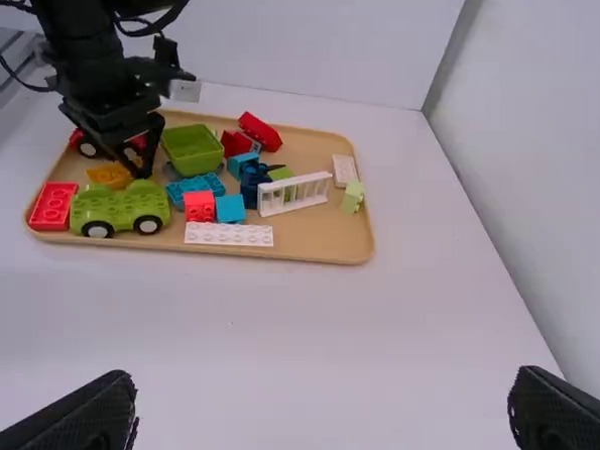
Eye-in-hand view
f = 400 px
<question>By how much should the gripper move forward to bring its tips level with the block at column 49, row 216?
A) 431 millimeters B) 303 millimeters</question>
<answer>B</answer>
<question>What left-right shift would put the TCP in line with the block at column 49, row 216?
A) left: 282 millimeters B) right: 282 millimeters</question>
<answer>A</answer>
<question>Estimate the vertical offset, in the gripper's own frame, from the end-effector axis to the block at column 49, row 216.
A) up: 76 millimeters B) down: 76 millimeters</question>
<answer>B</answer>
